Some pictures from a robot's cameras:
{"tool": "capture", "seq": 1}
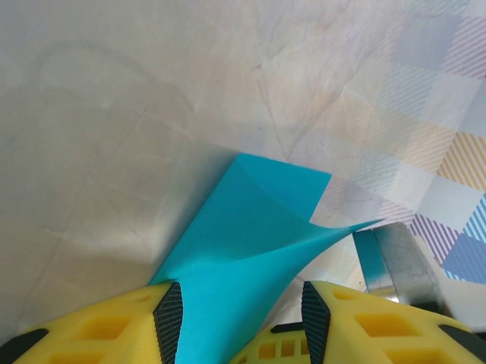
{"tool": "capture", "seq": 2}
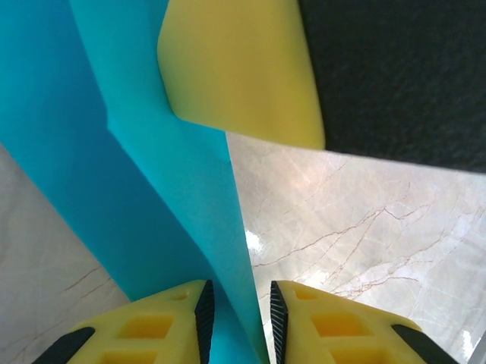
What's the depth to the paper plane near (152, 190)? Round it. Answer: 8 cm
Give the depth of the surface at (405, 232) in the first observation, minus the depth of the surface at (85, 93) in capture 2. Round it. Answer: 6 cm
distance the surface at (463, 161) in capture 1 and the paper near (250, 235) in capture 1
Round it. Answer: 59 cm
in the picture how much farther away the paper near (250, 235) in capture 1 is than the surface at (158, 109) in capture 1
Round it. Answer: 5 cm
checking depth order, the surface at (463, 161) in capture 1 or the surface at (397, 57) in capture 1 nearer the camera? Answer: the surface at (397, 57) in capture 1
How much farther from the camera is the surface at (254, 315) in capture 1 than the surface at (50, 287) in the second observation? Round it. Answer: 8 cm
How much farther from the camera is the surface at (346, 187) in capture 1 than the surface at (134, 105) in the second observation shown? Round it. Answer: 11 cm
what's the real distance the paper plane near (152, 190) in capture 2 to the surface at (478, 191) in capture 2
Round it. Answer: 22 cm
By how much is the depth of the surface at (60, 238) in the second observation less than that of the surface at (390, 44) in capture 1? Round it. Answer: 7 cm
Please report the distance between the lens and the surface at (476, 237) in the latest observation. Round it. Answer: 20 cm
